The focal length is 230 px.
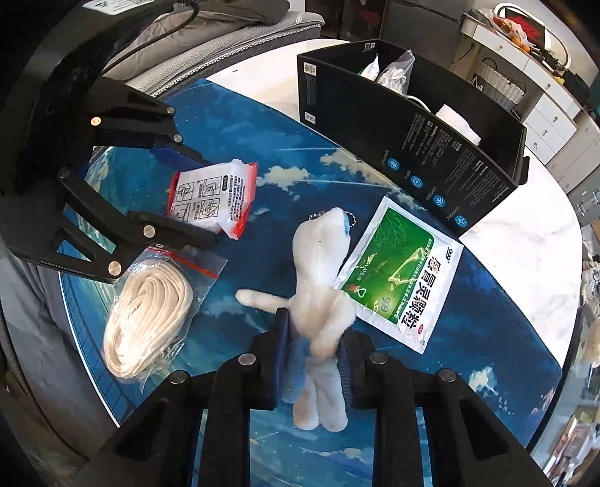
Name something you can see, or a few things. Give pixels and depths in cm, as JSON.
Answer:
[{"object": "silvery crinkled bag", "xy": [394, 71], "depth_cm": 13.7}]

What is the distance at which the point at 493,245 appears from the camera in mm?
146

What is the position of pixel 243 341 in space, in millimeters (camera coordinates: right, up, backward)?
(-39, -48, -124)

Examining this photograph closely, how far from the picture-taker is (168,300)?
0.382ft

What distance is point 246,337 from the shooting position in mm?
125

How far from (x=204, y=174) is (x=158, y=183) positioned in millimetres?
71

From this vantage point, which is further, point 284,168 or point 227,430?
point 284,168

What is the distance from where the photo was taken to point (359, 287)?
0.438 feet

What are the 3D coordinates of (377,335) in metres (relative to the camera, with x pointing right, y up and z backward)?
(0.038, -0.044, -0.125)

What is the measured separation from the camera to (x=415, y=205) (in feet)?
0.504

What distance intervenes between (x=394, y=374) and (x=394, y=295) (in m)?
0.071

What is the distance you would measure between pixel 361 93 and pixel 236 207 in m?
0.108

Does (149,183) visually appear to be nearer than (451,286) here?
No

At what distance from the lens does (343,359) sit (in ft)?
0.271

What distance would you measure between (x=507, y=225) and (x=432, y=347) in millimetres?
139

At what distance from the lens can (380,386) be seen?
0.214ft

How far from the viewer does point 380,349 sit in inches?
4.83

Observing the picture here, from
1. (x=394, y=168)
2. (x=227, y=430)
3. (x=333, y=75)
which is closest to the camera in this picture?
(x=227, y=430)
